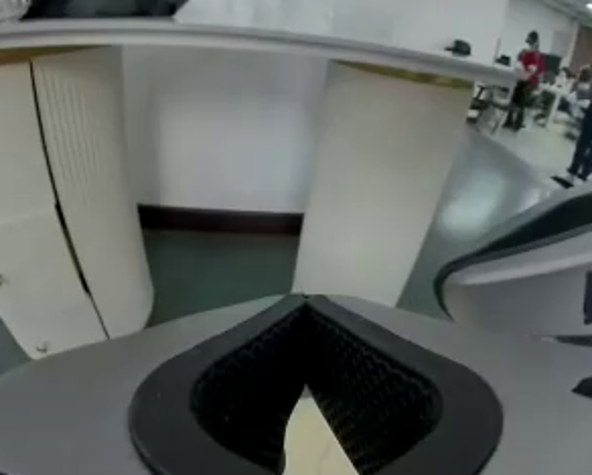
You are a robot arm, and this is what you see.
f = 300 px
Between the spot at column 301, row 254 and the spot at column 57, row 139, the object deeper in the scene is the spot at column 301, row 254.
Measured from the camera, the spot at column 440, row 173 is 51.2 centimetres away.
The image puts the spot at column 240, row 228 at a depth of 114.1 centimetres.
